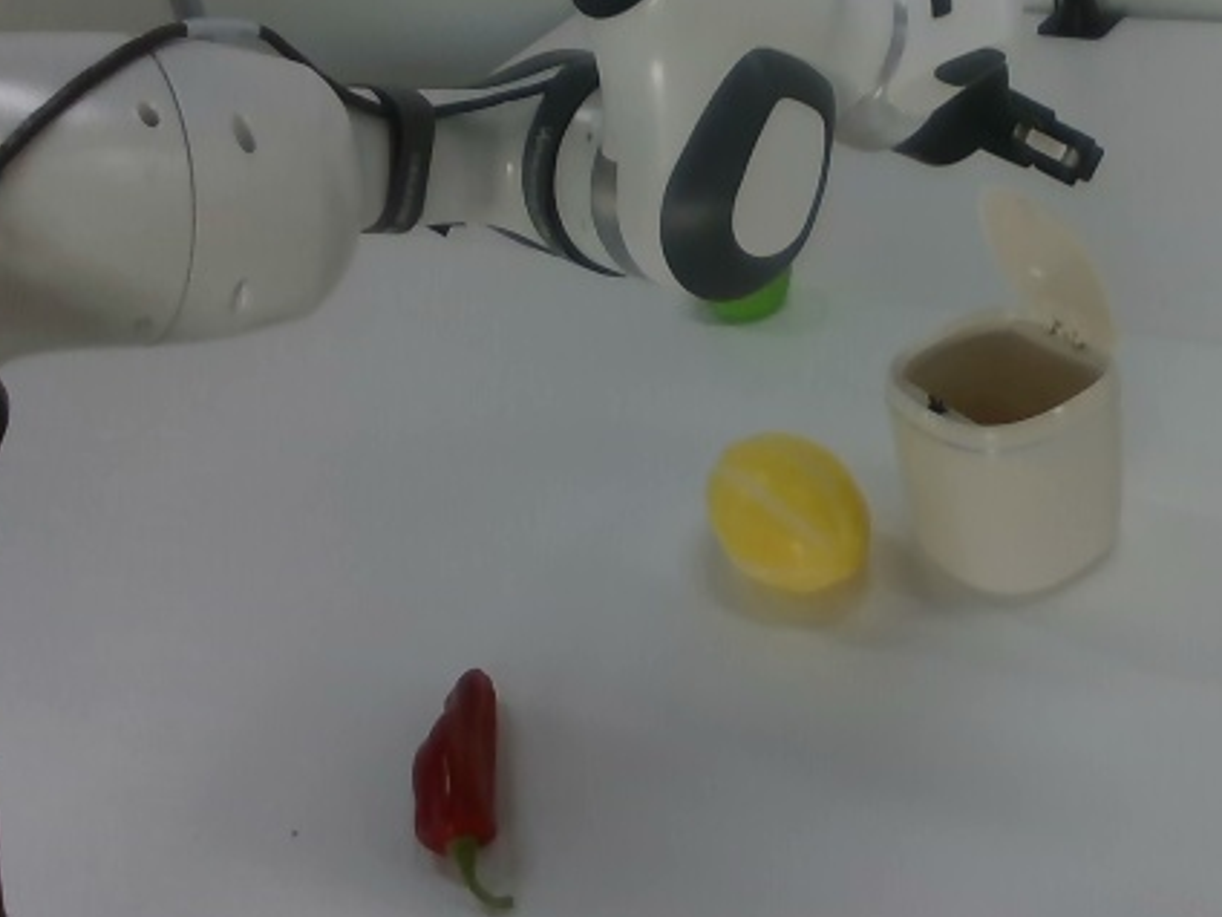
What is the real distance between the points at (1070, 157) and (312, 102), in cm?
41.6
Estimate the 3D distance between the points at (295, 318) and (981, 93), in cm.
37.5
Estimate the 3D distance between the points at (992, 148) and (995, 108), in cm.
4.3
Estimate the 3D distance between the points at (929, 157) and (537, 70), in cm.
20.0
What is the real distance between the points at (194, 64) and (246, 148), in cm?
3.4
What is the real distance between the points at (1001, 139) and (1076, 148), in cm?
3.9
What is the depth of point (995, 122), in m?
0.881
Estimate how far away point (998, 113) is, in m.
0.880
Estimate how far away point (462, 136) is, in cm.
78.8
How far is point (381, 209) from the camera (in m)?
0.760
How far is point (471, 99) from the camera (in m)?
0.798
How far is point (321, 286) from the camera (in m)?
0.626
